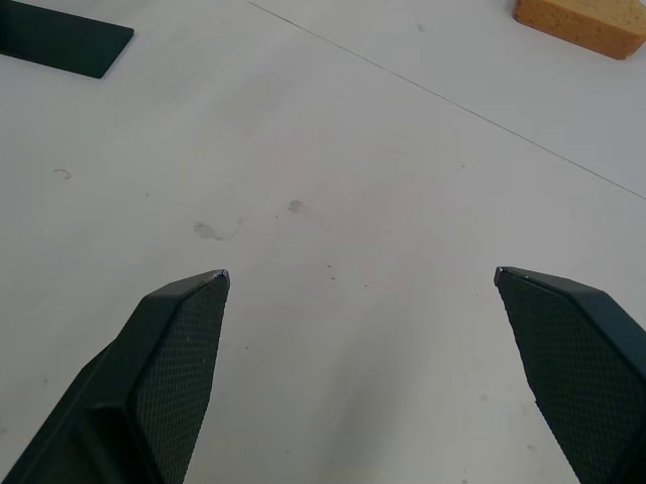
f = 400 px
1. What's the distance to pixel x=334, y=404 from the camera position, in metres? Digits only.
0.169
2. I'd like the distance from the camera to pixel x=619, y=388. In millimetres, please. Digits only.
61
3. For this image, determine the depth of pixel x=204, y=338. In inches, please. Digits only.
3.3
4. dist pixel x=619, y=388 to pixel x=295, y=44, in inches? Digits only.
12.7
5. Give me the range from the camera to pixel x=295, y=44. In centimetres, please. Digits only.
31.8
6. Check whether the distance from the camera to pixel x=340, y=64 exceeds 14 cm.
yes
